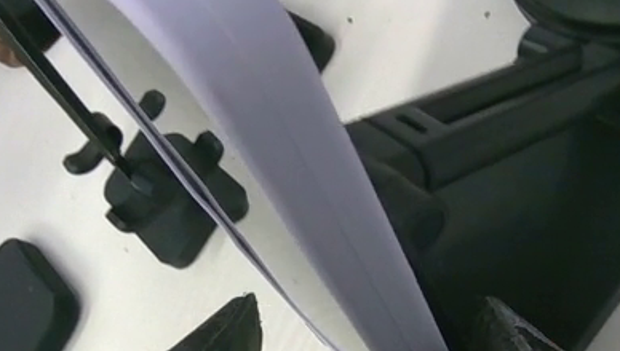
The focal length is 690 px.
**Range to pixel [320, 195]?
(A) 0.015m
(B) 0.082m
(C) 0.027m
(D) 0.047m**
(B) 0.082m

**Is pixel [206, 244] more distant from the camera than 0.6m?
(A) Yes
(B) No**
(B) No

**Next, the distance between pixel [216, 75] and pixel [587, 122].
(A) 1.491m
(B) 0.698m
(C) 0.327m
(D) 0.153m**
(D) 0.153m

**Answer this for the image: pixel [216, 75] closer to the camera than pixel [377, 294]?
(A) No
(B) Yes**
(B) Yes

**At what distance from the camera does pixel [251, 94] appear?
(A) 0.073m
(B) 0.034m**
(A) 0.073m

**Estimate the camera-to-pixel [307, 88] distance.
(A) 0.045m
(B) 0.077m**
(B) 0.077m

